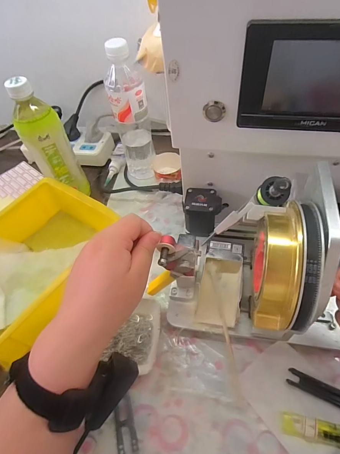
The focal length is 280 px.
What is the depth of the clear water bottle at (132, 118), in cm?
48.0
